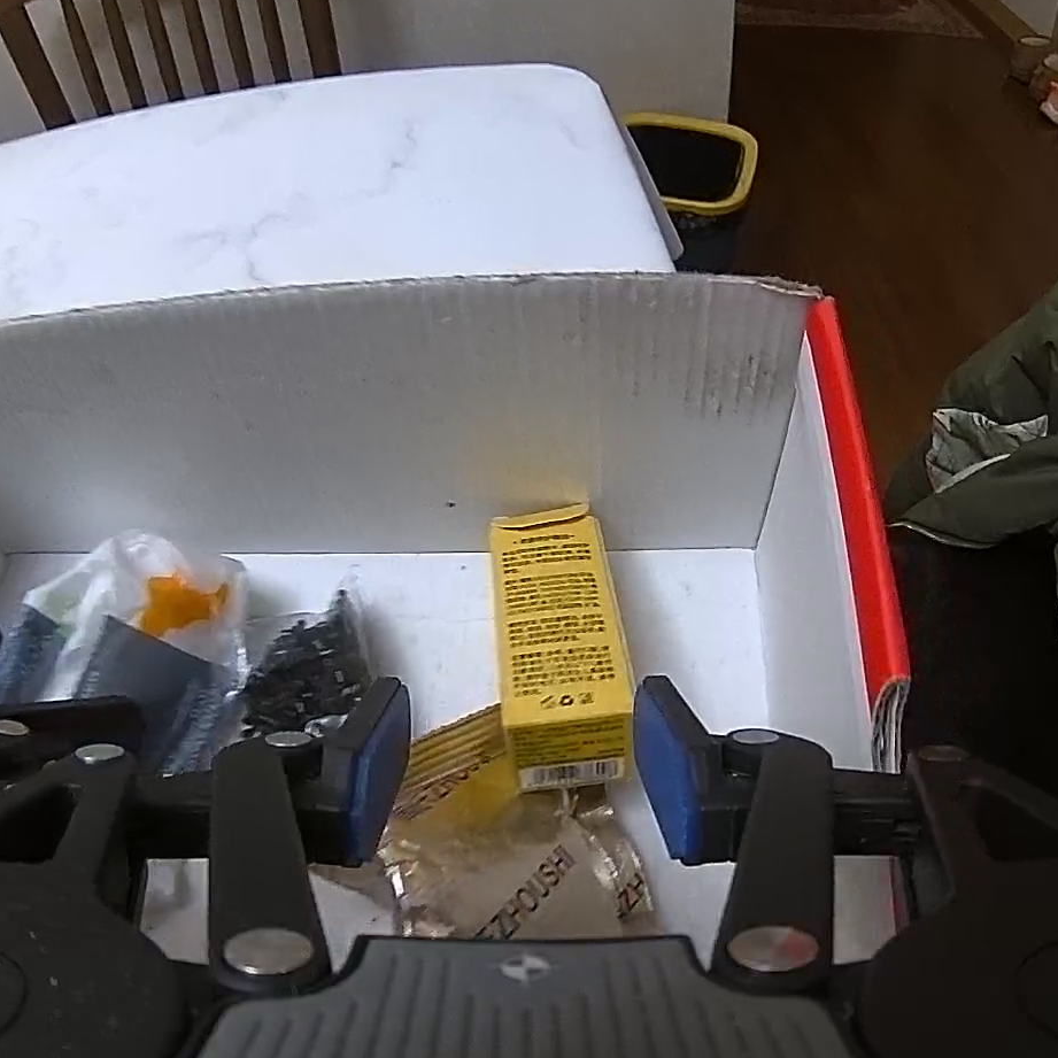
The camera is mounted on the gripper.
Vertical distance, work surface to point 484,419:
6.2 cm.
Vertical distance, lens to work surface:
23.3 cm.
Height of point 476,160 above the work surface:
0.0 cm.
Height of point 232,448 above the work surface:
5.4 cm.
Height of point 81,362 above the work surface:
9.2 cm.
